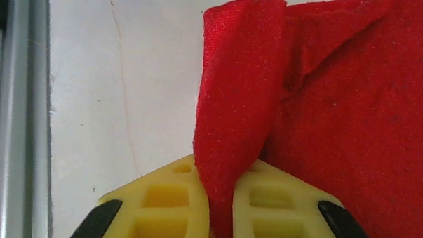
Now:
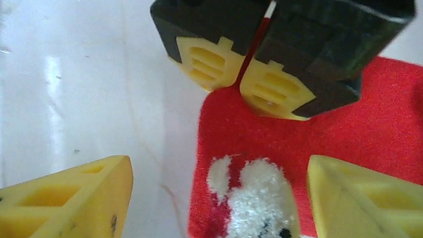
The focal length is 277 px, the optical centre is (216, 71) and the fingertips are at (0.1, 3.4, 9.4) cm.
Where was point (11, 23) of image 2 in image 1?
[55, 89]
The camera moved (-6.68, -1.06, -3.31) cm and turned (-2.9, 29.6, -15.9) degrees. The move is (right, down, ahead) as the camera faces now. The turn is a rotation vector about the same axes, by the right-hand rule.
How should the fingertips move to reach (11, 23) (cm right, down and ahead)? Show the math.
In image 1: (55, 89)
Lens distortion: small
Corrected for the turn = (55, 89) rotated by (2.9, -29.6, 15.9) degrees = (-253, -24)
Shift in x = -253 − 11 = -264 px
Pixels from centre = -253 − 216 = -469 px
Depth = (focal length × move right − pixels from centre × move ahead) ÷ shift = (277 × (-6.68) − (-469) × (-3.31)) ÷ (-264) = (-1850.36 − 1552.39) ÷ (-264) = -3402.75 ÷ (-264) = 12.9 cm
Right of the camera ≈ -9.7 cm
Down from the camera ≈ -2.3 cm
Offset = (right, down, depth) − fingertips = (-9.7, -2.3, 12.9) − (0.1, 3.4, 9.4) = (-9.8, -5.7, 3.5) cm
Is that point where the fingertips would close? no
